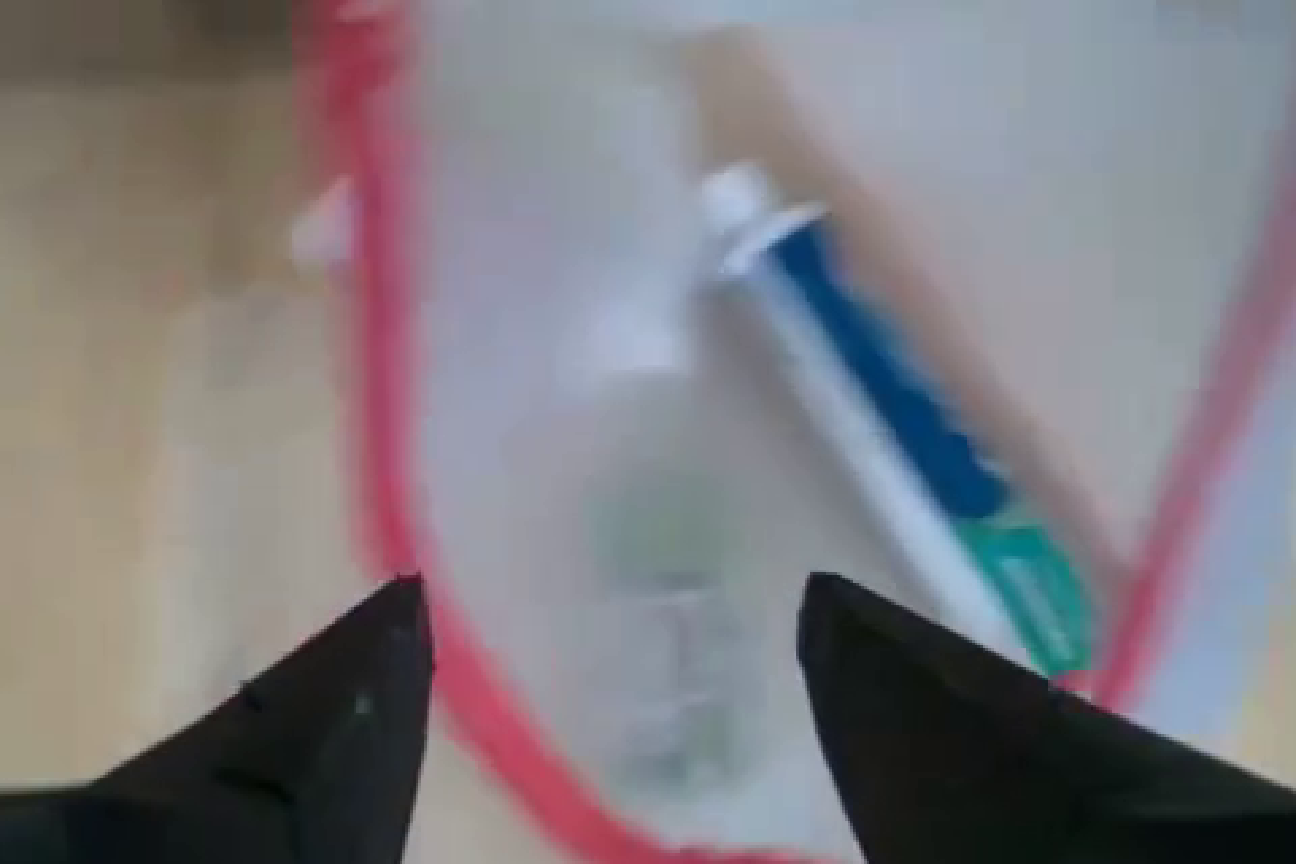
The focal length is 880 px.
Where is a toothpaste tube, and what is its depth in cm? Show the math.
Position in the image: (978, 549)
Opposite edges: (715, 177), (1062, 672)
Size in pixels = √((1062 − 715)² + (672 − 177)²) = 605 px
True size ≈ 21.5 cm
Distance = focal length × true size ÷ size in pixels = 880 × 21.5 ÷ 605 = 31.3 cm
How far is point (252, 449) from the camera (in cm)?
29.5
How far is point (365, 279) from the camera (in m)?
0.306
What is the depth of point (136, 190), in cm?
30.5
